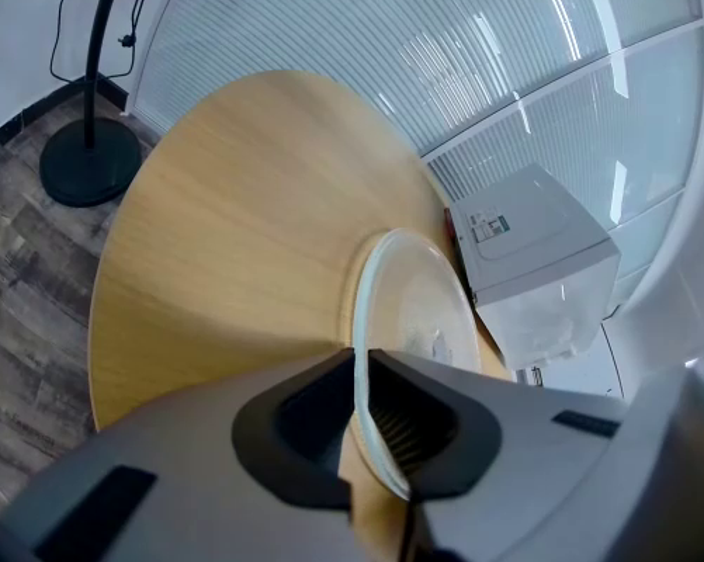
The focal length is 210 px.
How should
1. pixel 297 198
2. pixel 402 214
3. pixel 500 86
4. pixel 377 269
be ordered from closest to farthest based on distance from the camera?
pixel 297 198 → pixel 377 269 → pixel 402 214 → pixel 500 86

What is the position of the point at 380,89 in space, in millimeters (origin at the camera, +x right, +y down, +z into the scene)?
(84, -571, 478)

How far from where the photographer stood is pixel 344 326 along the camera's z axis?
13.5 centimetres

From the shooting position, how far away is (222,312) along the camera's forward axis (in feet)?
0.252

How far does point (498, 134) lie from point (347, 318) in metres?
0.829

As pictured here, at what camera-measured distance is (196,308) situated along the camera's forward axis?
69 mm

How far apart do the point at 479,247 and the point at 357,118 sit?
307mm

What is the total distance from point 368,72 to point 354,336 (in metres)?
0.704

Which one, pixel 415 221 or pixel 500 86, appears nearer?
pixel 415 221

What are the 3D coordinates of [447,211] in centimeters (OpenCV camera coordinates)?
(23.0, -16.3, 46.2)

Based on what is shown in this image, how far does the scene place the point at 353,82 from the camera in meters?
0.464

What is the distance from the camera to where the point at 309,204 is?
13.3cm

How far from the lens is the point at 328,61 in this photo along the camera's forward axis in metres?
0.411

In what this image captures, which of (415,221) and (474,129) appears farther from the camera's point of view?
(474,129)

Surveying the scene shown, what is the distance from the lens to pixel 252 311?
0.285ft

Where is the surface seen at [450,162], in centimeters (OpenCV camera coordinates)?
(36.4, -42.8, 65.6)

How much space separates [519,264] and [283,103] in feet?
1.226

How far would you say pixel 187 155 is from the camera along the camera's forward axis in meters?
0.073

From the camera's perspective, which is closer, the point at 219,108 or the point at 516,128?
the point at 219,108

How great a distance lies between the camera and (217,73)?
1.359 ft

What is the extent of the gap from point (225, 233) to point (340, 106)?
279 millimetres

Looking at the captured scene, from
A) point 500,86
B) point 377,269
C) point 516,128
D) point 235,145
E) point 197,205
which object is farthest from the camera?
point 516,128

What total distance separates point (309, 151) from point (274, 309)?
0.130m
